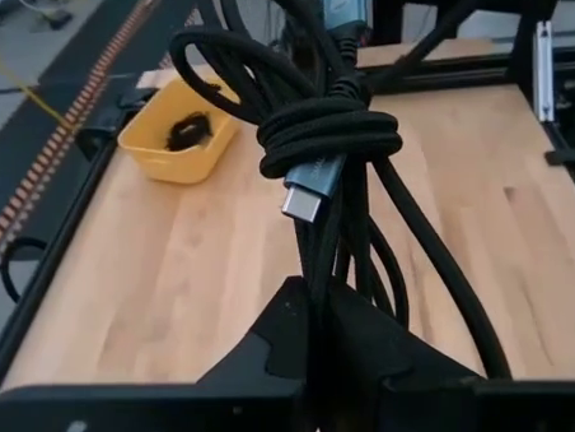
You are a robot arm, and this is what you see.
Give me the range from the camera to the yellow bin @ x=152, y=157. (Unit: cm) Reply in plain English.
Around 61.9cm.

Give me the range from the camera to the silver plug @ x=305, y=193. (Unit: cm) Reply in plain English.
Around 9.6cm.

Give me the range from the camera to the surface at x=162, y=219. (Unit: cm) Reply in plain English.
Around 61.4cm.

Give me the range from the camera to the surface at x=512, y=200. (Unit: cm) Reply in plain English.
Around 54.9cm.

